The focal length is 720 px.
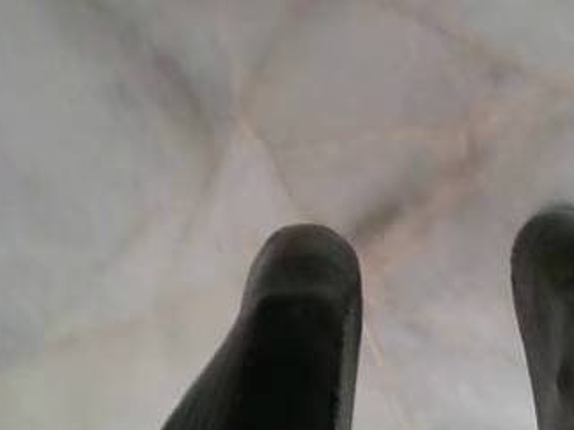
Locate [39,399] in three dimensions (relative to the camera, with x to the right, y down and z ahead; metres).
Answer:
(-0.224, 0.170, 0.700)

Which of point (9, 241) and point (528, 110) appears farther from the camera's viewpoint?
point (9, 241)

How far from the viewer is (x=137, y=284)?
66.7cm

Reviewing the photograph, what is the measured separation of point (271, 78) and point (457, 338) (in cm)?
27.4

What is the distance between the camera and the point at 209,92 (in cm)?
64.1

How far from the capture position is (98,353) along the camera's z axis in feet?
2.24

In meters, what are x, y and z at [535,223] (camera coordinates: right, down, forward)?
(0.035, 0.001, 0.097)

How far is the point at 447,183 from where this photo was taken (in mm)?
598

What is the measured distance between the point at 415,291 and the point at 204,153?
0.22 m

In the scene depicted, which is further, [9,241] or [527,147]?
[9,241]

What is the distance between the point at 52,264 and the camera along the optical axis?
2.248ft

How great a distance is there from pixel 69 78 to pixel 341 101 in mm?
243

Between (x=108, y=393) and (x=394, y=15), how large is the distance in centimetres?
42.4

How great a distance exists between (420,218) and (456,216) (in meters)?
0.03

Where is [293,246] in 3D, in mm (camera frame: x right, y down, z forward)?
(1, 4, 92)

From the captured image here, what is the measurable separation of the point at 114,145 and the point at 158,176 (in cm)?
4.8

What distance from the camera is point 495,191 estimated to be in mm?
589

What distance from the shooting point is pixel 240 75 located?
63.5 cm

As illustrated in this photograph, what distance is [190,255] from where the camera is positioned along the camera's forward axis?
65.4cm

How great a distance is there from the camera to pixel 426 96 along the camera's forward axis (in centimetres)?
59.6

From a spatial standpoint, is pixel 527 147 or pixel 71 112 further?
pixel 71 112
